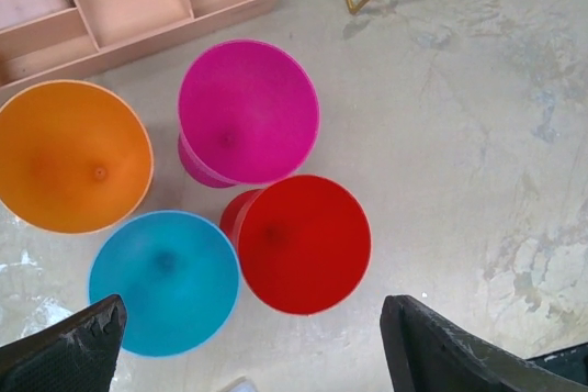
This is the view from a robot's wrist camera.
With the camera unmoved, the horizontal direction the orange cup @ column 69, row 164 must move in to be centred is right.
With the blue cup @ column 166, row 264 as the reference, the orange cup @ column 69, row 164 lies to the left in the picture.
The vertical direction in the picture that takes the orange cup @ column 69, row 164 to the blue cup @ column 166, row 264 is down.
